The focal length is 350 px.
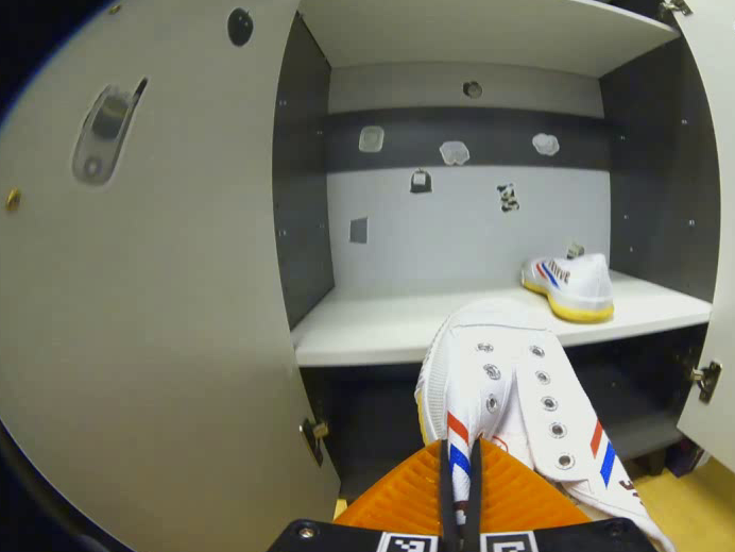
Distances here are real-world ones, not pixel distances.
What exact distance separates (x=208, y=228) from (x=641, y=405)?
54.0 cm

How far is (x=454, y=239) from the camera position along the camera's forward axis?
522 mm

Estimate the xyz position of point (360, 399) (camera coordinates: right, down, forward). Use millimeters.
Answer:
(-19, 218, 504)

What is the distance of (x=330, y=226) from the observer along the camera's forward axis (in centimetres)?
54.3

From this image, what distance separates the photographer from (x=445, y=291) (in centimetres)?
47.2

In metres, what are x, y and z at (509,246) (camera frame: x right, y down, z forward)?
(0.225, -0.057, 0.508)

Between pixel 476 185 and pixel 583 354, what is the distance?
0.383 metres

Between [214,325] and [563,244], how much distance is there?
0.524 meters

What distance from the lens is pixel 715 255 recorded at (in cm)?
22.3

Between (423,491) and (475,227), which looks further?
(475,227)

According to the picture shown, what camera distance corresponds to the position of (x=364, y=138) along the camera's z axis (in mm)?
502

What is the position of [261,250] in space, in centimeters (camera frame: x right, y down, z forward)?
(-8.1, -2.2, 24.8)

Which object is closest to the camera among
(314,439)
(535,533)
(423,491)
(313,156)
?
(535,533)

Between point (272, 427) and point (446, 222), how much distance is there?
41.7cm

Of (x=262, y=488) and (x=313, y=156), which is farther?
(x=313, y=156)

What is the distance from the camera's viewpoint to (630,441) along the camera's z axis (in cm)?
26.7

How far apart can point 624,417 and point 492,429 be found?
0.350 m

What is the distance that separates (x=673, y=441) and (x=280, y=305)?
480 mm

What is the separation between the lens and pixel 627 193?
1.333ft

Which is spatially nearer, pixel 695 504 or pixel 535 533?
pixel 535 533

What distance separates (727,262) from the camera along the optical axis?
0.663 ft

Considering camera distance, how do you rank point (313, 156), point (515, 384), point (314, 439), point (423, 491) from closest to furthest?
point (423, 491), point (515, 384), point (314, 439), point (313, 156)

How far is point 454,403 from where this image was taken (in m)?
0.142
